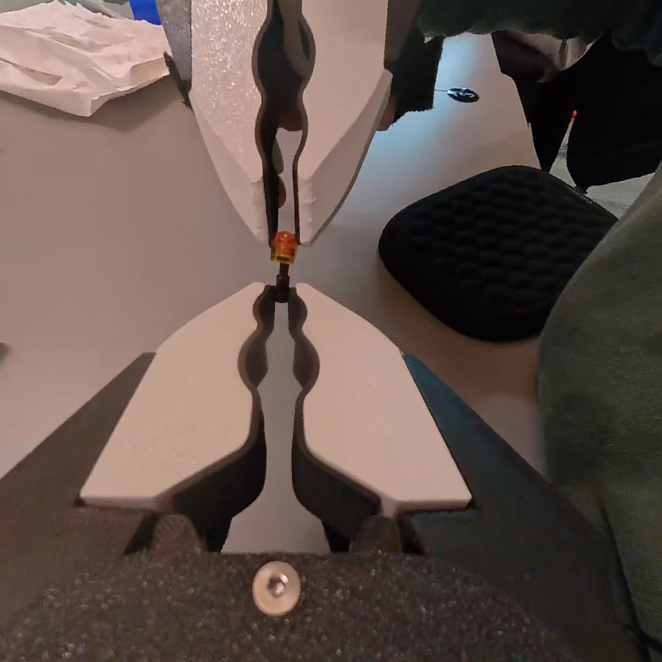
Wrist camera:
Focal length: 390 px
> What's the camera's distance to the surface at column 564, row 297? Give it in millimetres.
Maybe 228 millimetres.
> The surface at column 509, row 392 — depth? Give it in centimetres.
About 25 centimetres.
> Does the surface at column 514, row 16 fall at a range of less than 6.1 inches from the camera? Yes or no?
no
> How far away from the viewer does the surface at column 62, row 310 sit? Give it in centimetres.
The depth is 23 centimetres.
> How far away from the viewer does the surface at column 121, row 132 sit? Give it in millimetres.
Approximately 345 millimetres.
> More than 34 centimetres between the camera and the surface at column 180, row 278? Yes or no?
no
